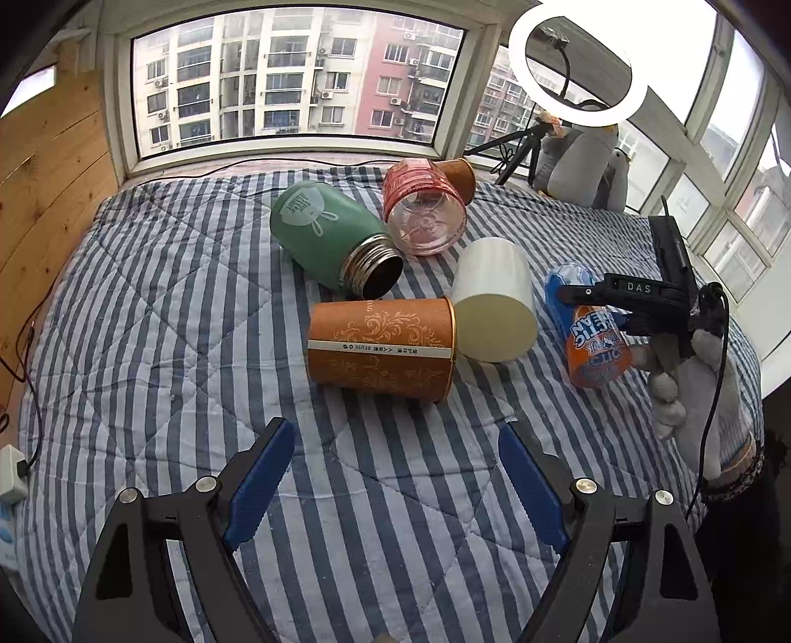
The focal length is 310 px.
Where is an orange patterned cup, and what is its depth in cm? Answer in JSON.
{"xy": [394, 346], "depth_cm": 16.8}
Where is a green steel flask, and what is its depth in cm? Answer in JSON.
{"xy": [330, 235], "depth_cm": 21.7}
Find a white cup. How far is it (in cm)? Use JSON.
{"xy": [493, 289], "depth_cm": 20.2}
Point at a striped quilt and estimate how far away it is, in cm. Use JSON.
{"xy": [396, 526], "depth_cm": 15.8}
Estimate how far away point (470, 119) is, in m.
0.479
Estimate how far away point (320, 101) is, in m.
0.432
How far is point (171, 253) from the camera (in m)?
0.246
